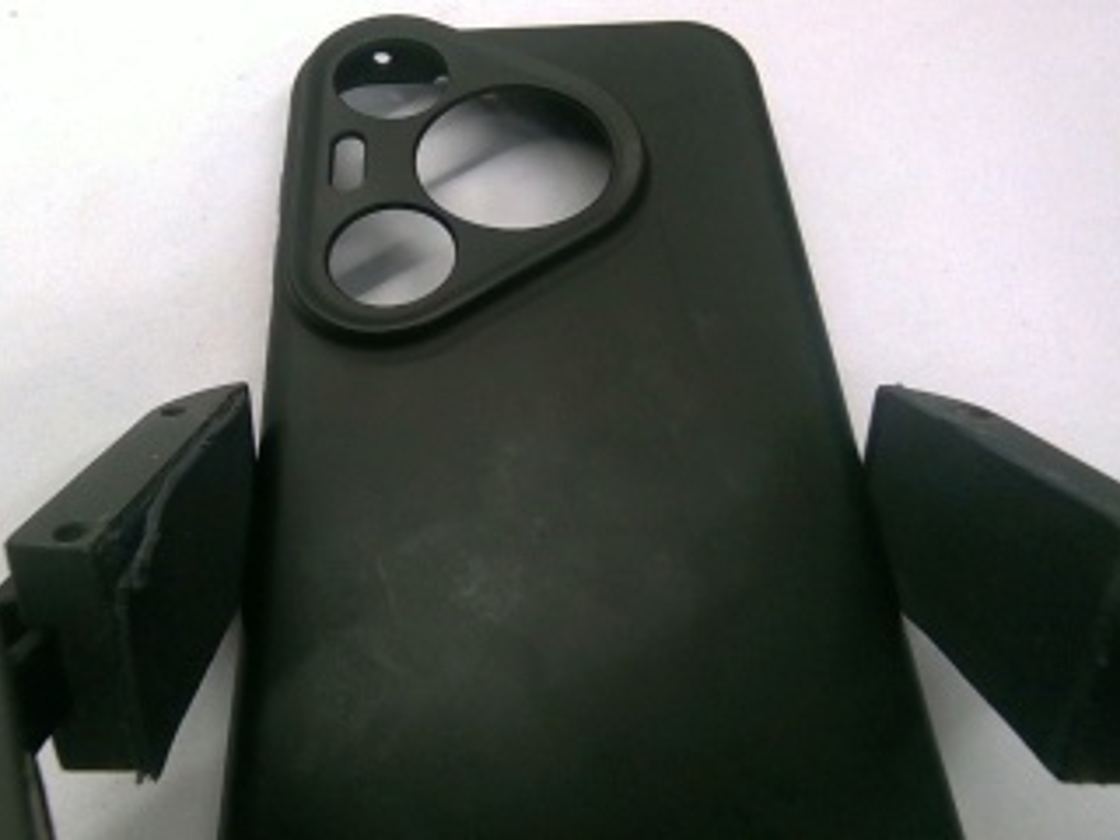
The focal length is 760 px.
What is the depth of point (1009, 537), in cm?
7.0
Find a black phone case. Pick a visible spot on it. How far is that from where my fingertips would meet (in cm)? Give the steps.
Where the fingertips would meet: at (547, 433), depth ~ 11.2 cm
Black phone case: at (575, 645), depth ~ 8.1 cm
Ahead = object depth - fingertip depth = 8.1 - 11.2 = -3.1 cm
Right of the fingertips ~ 0.0 cm
Down from the fingertips ~ 2.2 cm
Total distance = sqrt(ahead**2 + right**2 + down**2) = sqrt((-3.1)**2 + 0.0**2 + 2.2**2) = 3.8 cm
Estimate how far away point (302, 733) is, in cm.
7.8
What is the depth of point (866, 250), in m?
0.123
